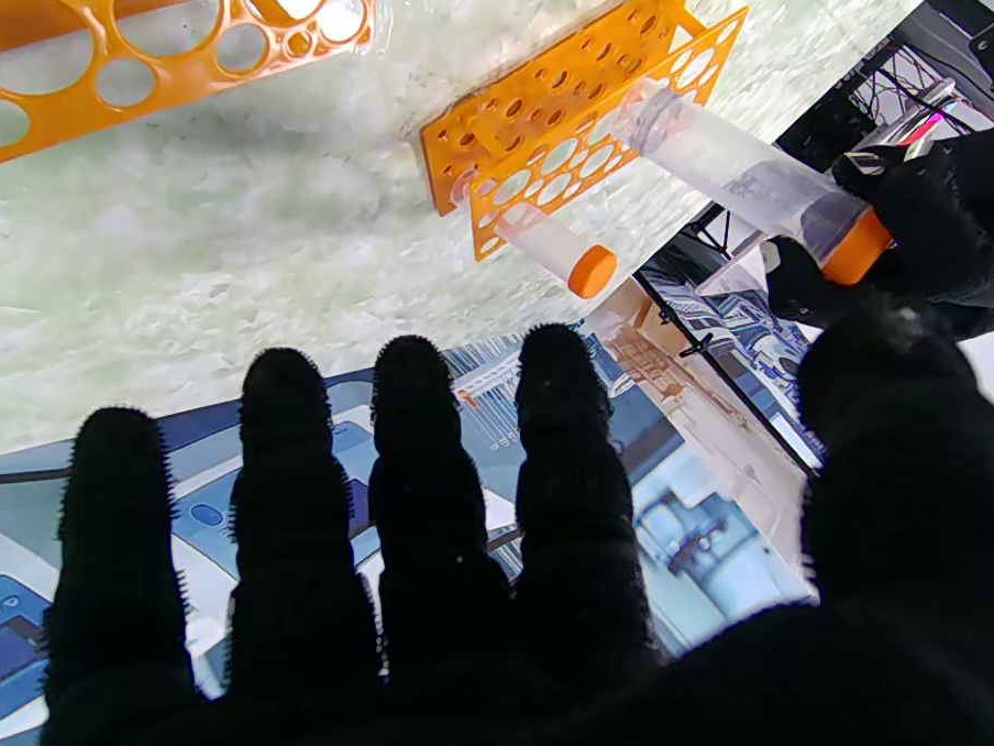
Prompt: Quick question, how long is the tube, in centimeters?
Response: 11.8

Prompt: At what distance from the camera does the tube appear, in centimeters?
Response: 24.1

